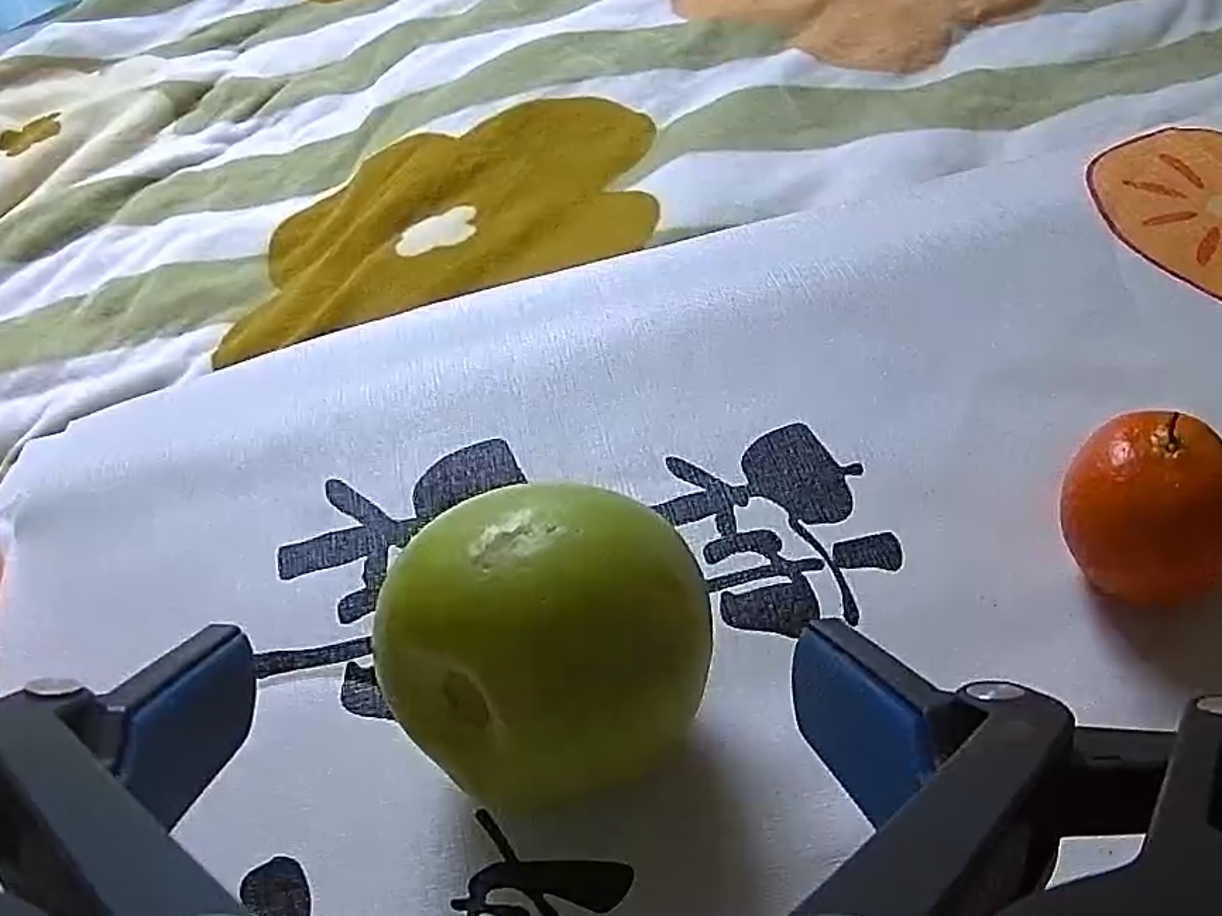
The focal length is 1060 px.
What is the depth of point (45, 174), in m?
0.800
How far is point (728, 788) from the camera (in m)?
0.169
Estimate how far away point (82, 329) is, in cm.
64.9
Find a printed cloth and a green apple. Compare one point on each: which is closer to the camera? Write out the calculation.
Printed cloth: pixel (824, 411), depth ≈ 22.4 cm
Green apple: pixel (542, 644), depth ≈ 14.9 cm
Comparison: 14.9 < 22.4
Answer: green apple
